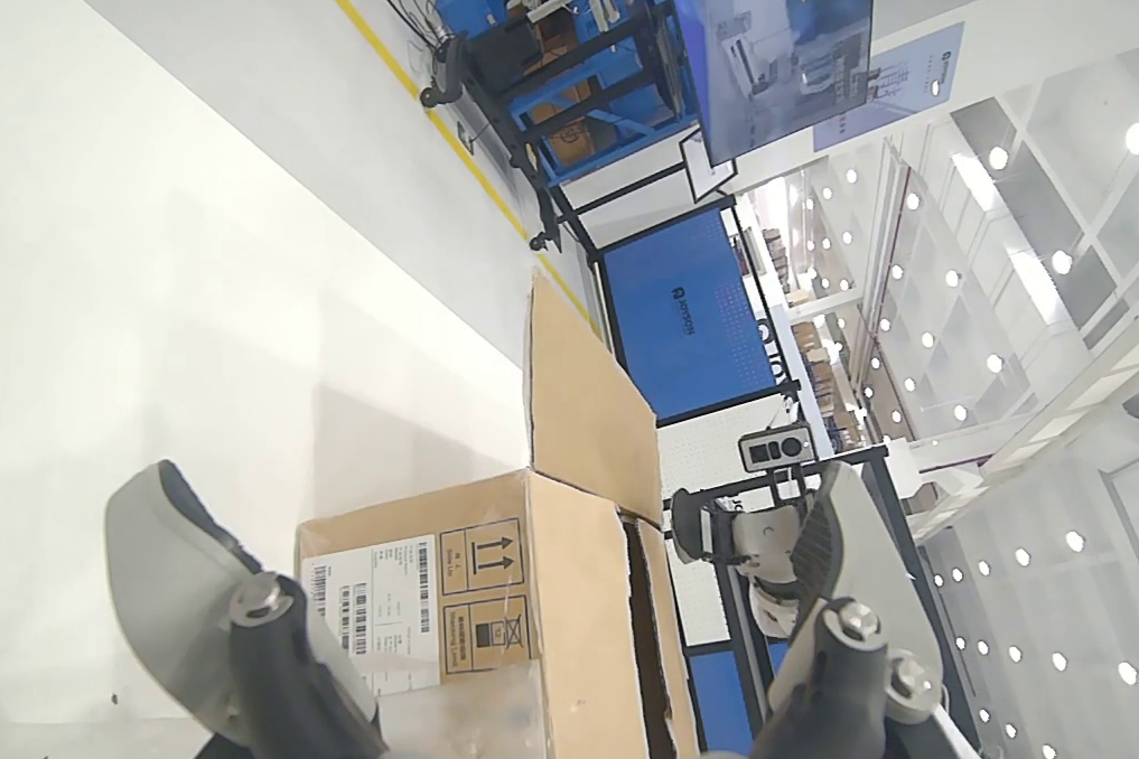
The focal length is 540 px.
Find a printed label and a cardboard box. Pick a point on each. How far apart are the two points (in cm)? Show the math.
Printed label: at (371, 596), depth ≈ 28.5 cm
Cardboard box: at (545, 562), depth ≈ 26.1 cm
Offset in the image plane ≈ 9.7 cm
Depth offset = 28.5 − 26.1 = 2.4 cm
Total distance = √(offset in the image plane² + depth offset²) = √(9.7² + 2.4²) = 10.0 cm
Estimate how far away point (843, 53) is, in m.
2.422
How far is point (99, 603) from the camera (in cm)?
22.1
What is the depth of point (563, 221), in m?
3.583
